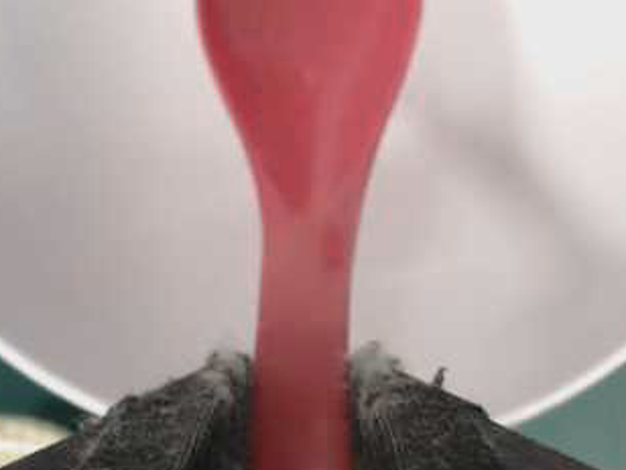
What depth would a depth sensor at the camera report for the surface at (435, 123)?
25.0 centimeters

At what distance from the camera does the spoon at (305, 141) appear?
17.9 centimeters

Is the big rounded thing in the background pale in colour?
Yes, it is pale, close to white.

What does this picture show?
A robot gripper with dark, frayed fingertips holds a red spoon-like utensil over a large round white dish on a green surface.

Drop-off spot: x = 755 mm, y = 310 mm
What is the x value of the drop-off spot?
The x value of the drop-off spot is 755 mm.

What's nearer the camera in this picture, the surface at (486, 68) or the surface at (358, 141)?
The surface at (358, 141)

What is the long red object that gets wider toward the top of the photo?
It looks like a spoon or a similar kitchen utensil.

